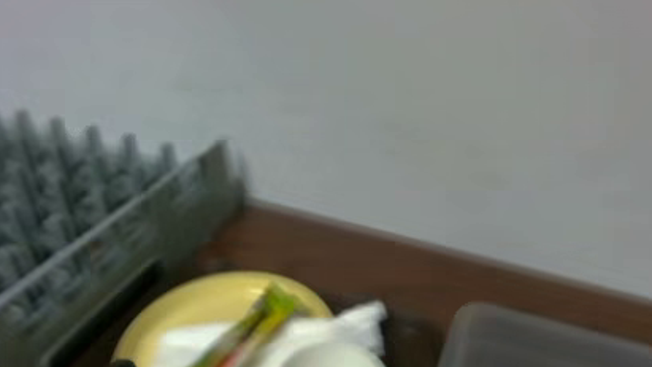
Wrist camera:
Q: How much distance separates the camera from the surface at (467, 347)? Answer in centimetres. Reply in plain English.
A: From the lens, the surface at (467, 347) is about 38.3 cm away.
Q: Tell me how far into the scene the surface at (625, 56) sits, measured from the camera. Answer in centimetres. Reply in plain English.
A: From the viewpoint of this photo, the surface at (625, 56) is 44.3 cm away.
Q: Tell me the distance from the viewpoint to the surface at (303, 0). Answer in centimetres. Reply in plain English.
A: Relative to the camera, the surface at (303, 0) sits at a depth of 54.8 cm.
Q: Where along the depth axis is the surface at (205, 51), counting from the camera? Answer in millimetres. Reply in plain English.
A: The surface at (205, 51) sits 623 mm from the camera.
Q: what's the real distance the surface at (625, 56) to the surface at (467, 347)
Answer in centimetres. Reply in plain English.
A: The actual distance between the surface at (625, 56) and the surface at (467, 347) is close to 29.8 cm.
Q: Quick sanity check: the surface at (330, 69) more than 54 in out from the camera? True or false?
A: false
